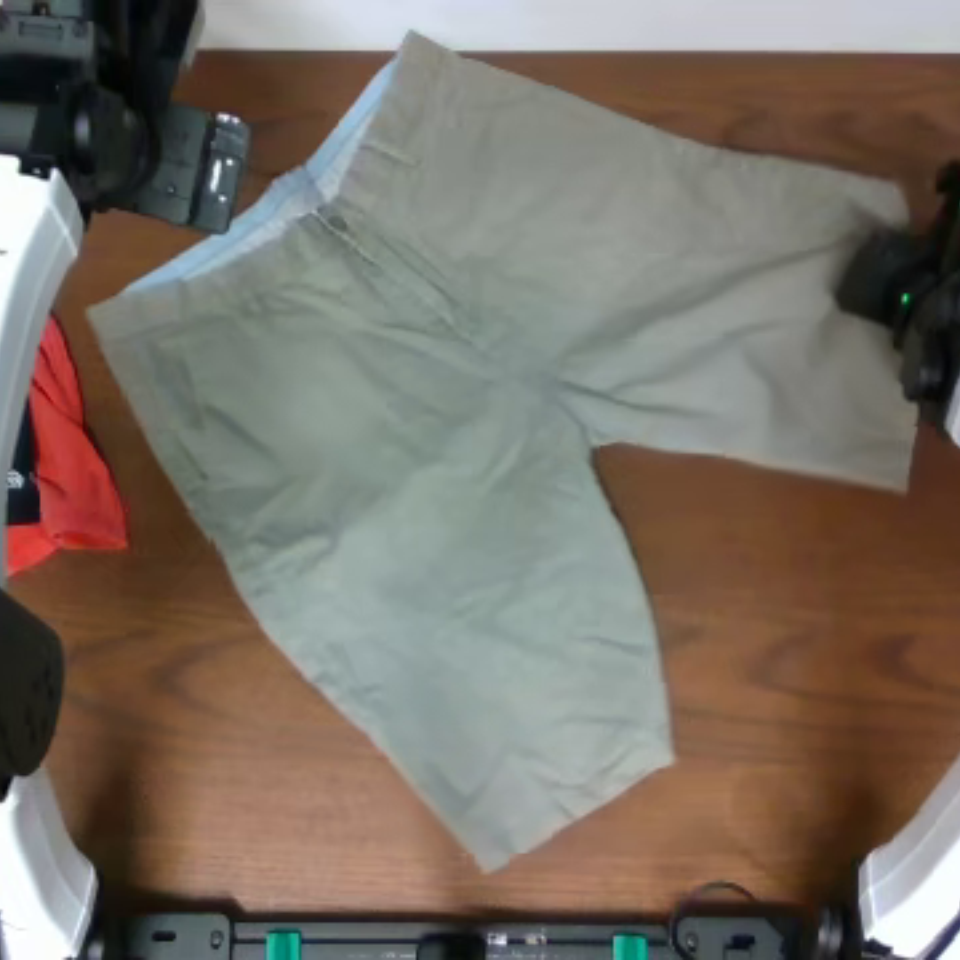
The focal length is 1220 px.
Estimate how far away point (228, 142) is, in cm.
71.5
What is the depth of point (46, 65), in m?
0.524
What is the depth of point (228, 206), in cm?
71.6
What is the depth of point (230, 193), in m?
0.714
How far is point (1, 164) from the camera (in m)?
0.503
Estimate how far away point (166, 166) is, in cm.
69.4
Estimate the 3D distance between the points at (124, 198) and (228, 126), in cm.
7.5
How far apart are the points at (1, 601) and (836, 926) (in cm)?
51.9
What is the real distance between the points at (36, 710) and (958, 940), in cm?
49.3
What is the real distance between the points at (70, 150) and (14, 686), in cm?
22.5
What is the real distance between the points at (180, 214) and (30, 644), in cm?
30.0
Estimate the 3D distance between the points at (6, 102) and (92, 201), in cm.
5.8
